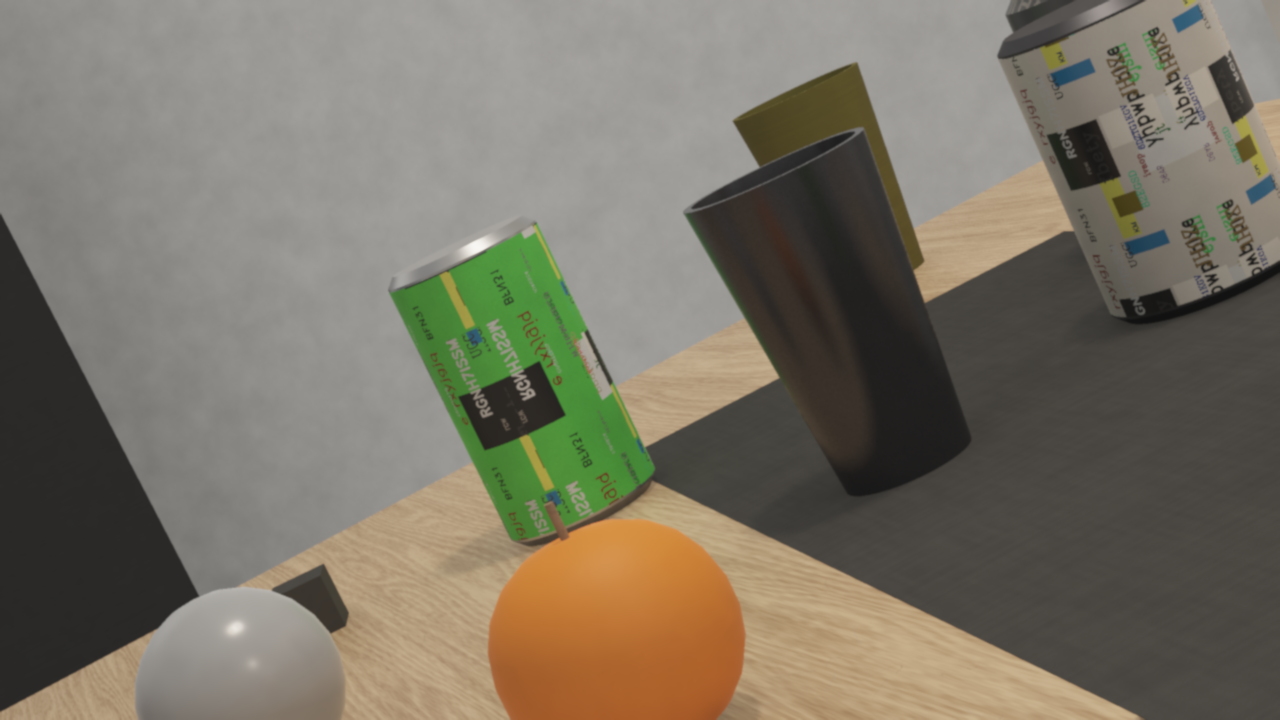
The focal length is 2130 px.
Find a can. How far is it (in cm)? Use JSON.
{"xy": [523, 380], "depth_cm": 83.6}
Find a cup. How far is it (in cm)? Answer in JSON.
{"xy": [837, 309], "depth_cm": 67.7}
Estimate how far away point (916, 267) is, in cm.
108.4
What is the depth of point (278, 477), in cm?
342.1
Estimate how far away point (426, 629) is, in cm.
80.9
